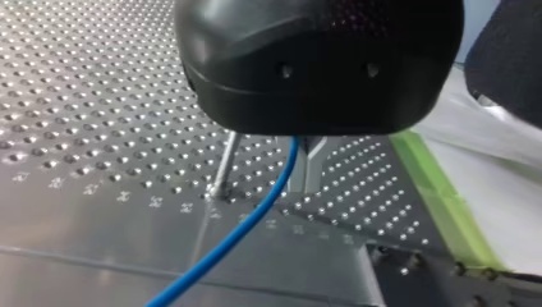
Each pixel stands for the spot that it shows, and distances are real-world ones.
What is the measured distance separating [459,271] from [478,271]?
0.023 meters

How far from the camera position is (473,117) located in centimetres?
67.6

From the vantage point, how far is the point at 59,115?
0.956ft

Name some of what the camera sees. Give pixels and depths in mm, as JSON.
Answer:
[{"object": "thin upright post", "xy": [224, 168], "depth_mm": 268}]

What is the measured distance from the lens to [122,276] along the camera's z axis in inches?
8.09

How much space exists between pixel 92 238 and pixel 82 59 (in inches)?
8.62

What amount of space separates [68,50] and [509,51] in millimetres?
766

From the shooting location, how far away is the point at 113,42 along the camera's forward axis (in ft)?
1.351

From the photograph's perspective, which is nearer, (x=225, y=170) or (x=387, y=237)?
(x=225, y=170)

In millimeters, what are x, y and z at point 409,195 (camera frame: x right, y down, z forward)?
(126, 28, 366)

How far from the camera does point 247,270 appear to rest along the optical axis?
236 mm

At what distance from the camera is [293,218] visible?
28.7 centimetres

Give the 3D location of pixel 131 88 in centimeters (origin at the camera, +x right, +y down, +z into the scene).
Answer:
(-13.1, -7.0, 35.3)

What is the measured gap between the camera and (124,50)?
405 millimetres

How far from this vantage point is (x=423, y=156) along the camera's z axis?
441mm

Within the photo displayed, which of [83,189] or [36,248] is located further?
[83,189]

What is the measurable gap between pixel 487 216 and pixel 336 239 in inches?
7.54

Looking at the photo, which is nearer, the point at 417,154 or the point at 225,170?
the point at 225,170
